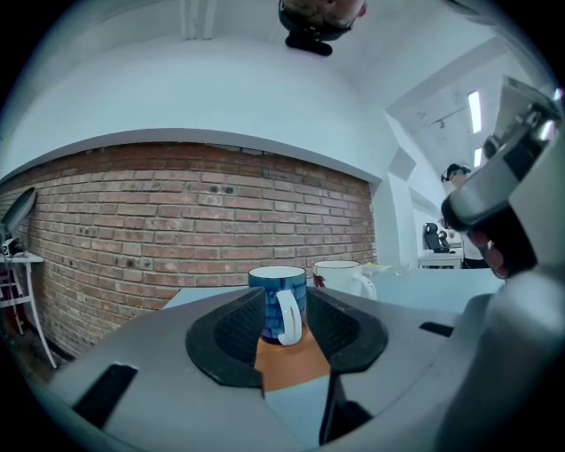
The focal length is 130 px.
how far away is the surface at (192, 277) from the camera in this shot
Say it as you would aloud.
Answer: forty-eight centimetres
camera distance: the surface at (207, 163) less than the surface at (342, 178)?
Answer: yes
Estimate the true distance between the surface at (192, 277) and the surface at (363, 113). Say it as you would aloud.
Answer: one hundred eighty centimetres
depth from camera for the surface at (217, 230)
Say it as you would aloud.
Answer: fifty-four centimetres
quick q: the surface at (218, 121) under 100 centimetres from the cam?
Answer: yes
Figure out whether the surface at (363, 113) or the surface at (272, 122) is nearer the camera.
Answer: the surface at (272, 122)
